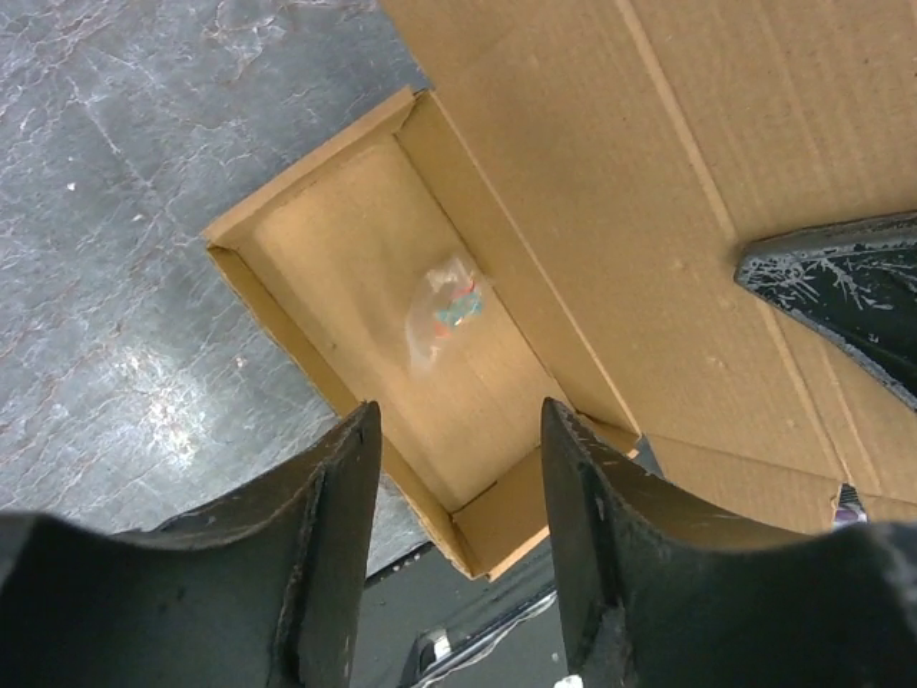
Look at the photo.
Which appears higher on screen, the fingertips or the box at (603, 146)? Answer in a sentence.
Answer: In the picture, the box at (603, 146) appears higher than the fingertips.
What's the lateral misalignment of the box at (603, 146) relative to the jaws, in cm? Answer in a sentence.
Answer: I need to move sideways to line up with the box at (603, 146), and the move is 4.2 centimeters to the right.
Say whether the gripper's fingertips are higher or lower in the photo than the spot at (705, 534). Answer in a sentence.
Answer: The gripper's fingertips are higher in the photo.
